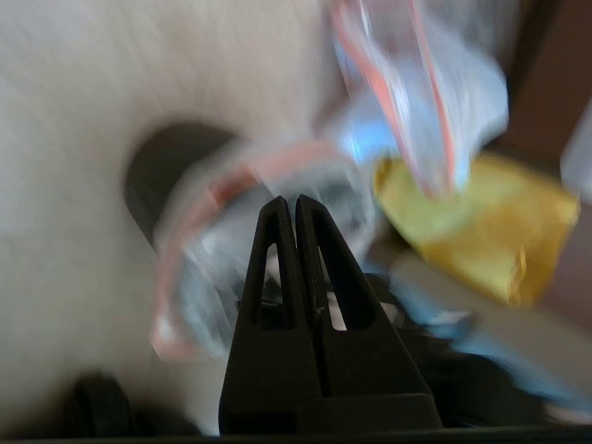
Give me the range from the camera to the bin seen at [160, 166]. No need to be exact. 47 centimetres
what is distance of the yellow bag seen at [481, 246] to the camera
No need to be exact. 78 centimetres
Farther one, the surface at [146, 400] or the surface at [517, 39]? the surface at [517, 39]
Do you think the surface at [573, 246] or the surface at [141, 82] is closer to the camera? the surface at [141, 82]
Depth check: is the surface at [485, 328] in front of the surface at [374, 109] from the camera's point of view? Write 1 for yes and 0 for no. 0
Tell me the distance from the viewpoint to the surface at [108, 398]. No need to be exact. 60 centimetres
